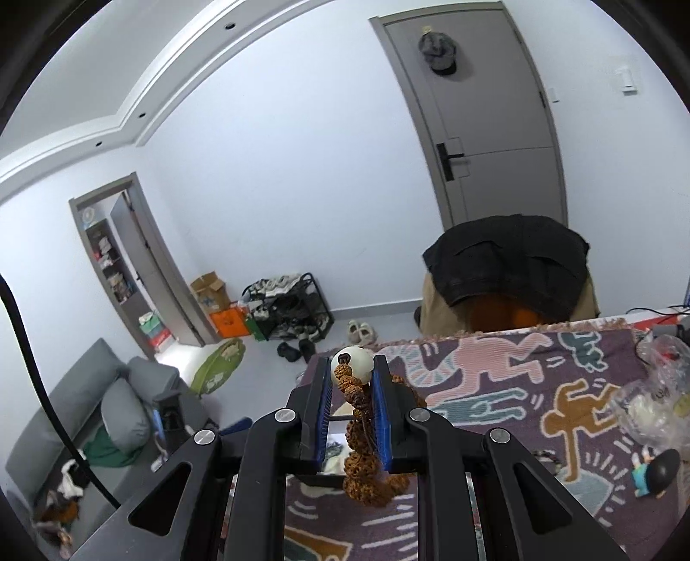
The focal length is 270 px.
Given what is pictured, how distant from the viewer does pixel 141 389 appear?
1.294m

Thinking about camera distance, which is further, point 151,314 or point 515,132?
point 151,314

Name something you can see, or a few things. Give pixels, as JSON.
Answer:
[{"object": "beads", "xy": [367, 458]}]

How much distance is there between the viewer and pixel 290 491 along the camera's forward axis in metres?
0.364

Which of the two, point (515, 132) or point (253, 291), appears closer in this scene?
point (515, 132)

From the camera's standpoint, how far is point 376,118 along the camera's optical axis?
4.371 ft

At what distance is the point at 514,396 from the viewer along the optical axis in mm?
380

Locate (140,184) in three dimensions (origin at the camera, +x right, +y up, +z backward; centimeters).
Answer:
(-227.4, 123.3, -203.2)

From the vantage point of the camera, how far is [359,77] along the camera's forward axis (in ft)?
3.931

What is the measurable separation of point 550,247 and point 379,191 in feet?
4.037

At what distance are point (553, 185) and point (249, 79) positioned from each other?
217.5 cm

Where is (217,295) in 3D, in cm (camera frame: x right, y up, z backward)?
(-129.0, 1.7, -239.1)

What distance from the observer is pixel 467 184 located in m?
1.395

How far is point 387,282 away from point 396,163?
85.6 cm

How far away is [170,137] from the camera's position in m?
1.683

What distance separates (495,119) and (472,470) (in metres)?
1.714

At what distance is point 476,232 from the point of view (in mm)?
663

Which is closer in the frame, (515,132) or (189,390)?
(515,132)
